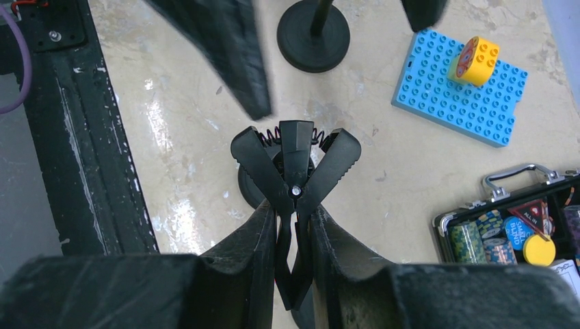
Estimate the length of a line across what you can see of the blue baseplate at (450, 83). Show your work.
True size ≈ 18.8 cm
Edge pixels: (404, 64), (513, 109)
Apparent size = √((513 − 404)² + (109 − 64)²) = 118 px
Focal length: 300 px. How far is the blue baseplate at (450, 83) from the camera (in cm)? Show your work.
Depth = focal length × true size / apparent size = 300 × 18.8 / 118 = 47.8 cm
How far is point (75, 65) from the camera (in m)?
0.41
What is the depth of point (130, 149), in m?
0.41
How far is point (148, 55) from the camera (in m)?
0.42
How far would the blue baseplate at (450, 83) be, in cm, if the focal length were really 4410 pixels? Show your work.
Depth = focal length × true size / apparent size = 4410 × 18.8 / 118 = 702.6 cm
